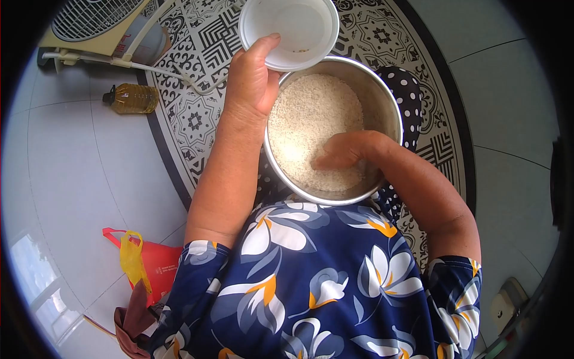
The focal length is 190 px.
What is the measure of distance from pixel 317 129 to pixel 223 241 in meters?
0.262

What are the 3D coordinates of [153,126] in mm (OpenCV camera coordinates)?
(-733, -323, 824)

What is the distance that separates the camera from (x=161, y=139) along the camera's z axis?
839mm

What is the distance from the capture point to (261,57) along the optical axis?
16.8 centimetres

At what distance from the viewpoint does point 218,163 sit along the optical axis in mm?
220

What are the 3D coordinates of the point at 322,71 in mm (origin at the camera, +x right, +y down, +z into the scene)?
(72, -206, 287)

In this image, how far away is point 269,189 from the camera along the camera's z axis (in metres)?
0.396

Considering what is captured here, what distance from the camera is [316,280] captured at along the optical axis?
19.2 centimetres

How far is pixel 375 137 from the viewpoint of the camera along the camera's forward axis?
240 millimetres

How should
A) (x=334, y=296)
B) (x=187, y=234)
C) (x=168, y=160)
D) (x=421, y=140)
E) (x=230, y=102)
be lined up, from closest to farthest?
(x=334, y=296)
(x=230, y=102)
(x=187, y=234)
(x=421, y=140)
(x=168, y=160)

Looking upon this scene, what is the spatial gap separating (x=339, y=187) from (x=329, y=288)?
187 millimetres

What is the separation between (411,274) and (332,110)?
1.020 feet

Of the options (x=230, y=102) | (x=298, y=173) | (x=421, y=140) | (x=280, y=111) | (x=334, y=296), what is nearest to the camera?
(x=334, y=296)

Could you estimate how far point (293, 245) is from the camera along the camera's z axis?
0.703 ft

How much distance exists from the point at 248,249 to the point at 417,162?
25.2 centimetres

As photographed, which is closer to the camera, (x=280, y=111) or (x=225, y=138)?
(x=225, y=138)

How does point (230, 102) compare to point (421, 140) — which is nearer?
point (230, 102)

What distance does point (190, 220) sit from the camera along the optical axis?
0.244m

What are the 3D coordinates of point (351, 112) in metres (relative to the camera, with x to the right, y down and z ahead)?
(0.144, -0.148, 0.348)

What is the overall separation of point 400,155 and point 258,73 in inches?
8.34

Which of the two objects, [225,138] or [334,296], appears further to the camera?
[225,138]

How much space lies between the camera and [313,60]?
0.164m

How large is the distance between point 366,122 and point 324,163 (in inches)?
7.12
